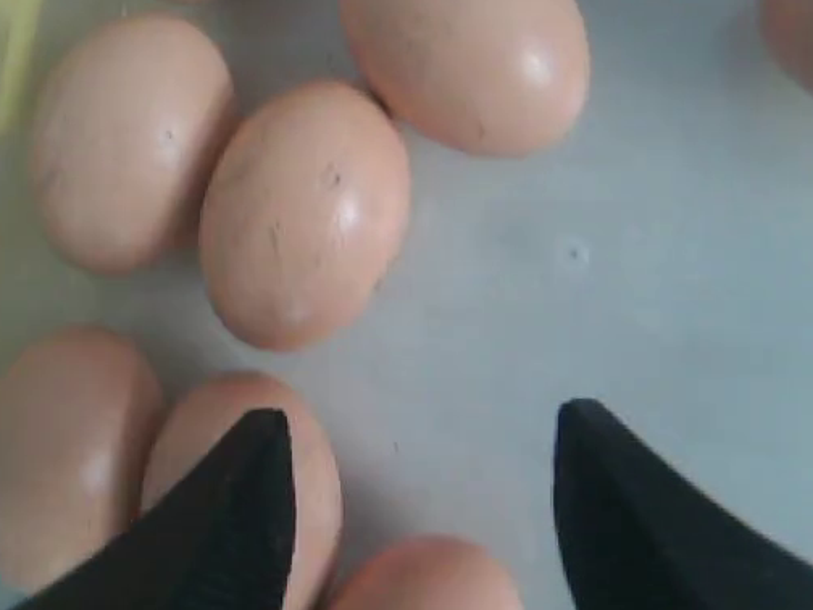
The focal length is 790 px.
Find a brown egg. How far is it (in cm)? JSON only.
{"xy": [65, 431], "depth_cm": 17.0}
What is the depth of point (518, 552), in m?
0.197
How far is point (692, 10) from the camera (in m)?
0.187
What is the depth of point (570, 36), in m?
0.148
